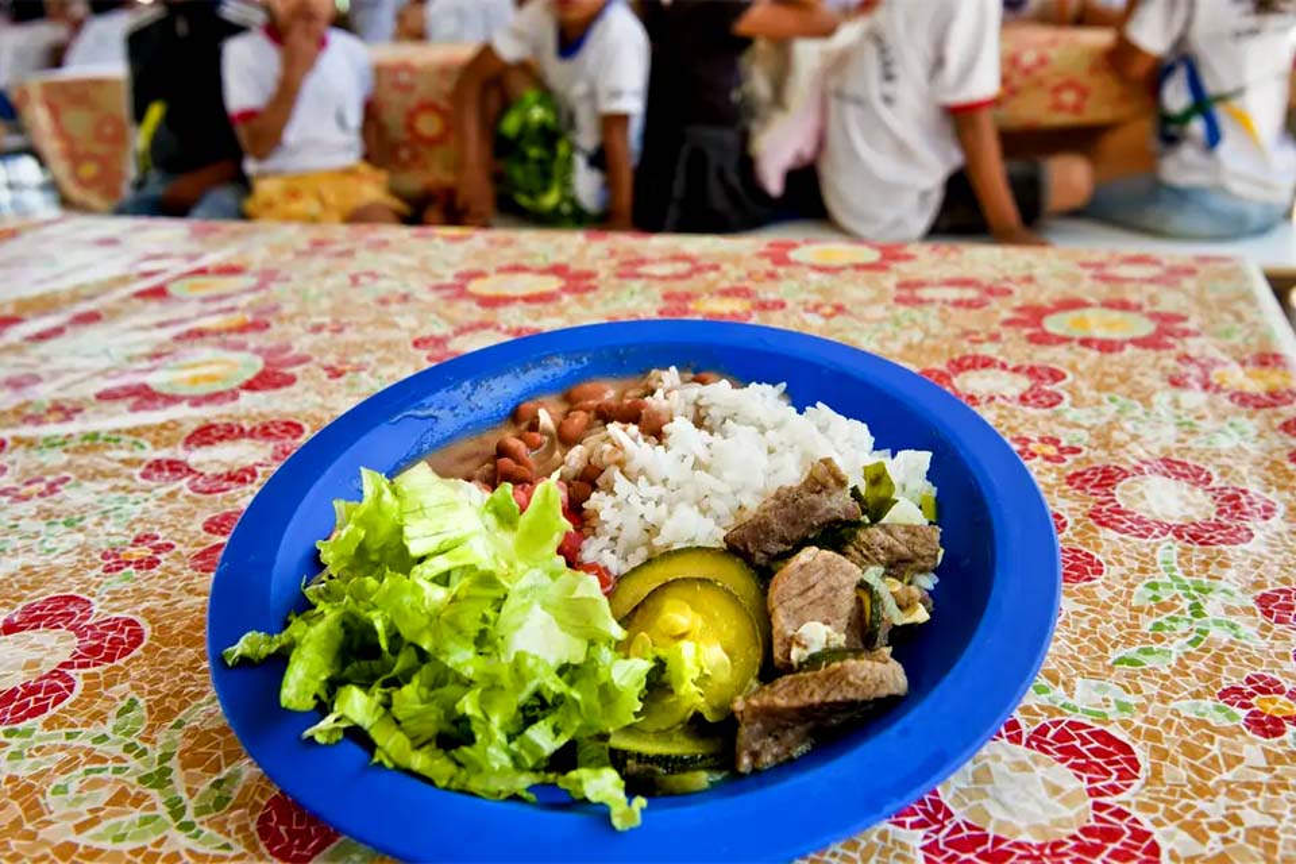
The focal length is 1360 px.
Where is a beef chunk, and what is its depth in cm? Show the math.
Location: (810, 706)
Edges: (737, 744), (898, 663)
Apparent size = √((898 − 737)² + (744 − 663)²) = 180 px
Actual size ≈ 4.1 cm
Distance = focal length × actual size ÷ apparent size = 1360 × 4.1 ÷ 180 = 31.0 cm
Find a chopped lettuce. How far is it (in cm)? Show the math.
Location: (459, 643)
Edges: (321, 554), (641, 801)
Apparent size = √((641 − 321)² + (801 − 554)²) = 404 px
Actual size ≈ 9.4 cm
Distance = focal length × actual size ÷ apparent size = 1360 × 9.4 ÷ 404 = 31.6 cm
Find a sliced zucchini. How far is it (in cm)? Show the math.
Location: (693, 570)
Edges: (617, 579), (763, 589)
Apparent size = √((763 − 617)² + (589 − 579)²) = 146 px
Actual size ≈ 3.7 cm
Distance = focal length × actual size ÷ apparent size = 1360 × 3.7 ÷ 146 = 34.5 cm
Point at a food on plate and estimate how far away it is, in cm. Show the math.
Location: (620, 596)
Edges: (231, 660), (938, 531)
Apparent size = √((938 − 231)² + (660 − 531)²) = 719 px
Actual size ≈ 17.6 cm
Distance = focal length × actual size ÷ apparent size = 1360 × 17.6 ÷ 719 = 33.3 cm
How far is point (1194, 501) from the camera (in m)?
0.440
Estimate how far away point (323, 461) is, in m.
0.407
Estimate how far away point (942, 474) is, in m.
0.402
